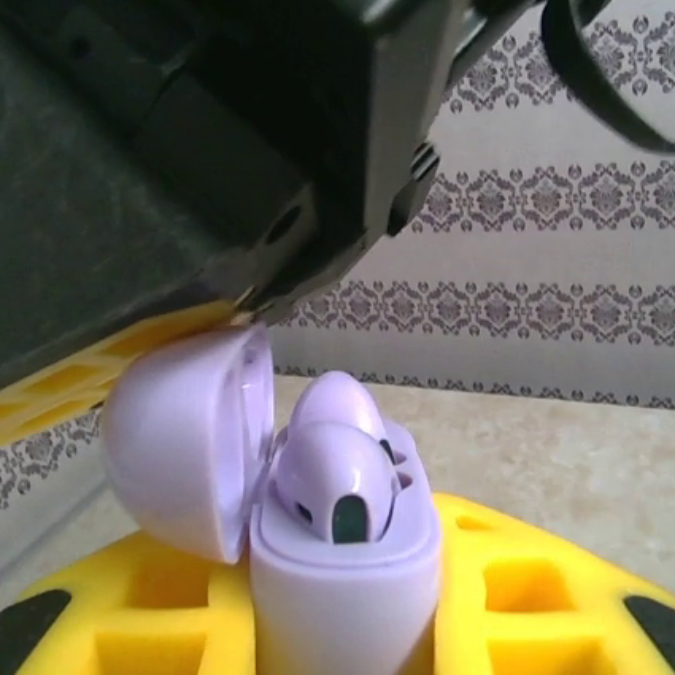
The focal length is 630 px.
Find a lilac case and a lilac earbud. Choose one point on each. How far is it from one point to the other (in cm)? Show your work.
Lilac case: pixel (200, 472), depth ~ 6.4 cm
Lilac earbud: pixel (335, 477), depth ~ 6.7 cm
Difference across the image ~ 1.4 cm
Depth difference = 6.7 - 6.4 = 0.3 cm
Distance = sqrt(difference across the image**2 + depth difference**2) = sqrt(1.4**2 + 0.3**2) = 1.4 cm
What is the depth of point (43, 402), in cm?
7.7
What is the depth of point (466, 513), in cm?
8.3
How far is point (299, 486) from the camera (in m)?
0.069
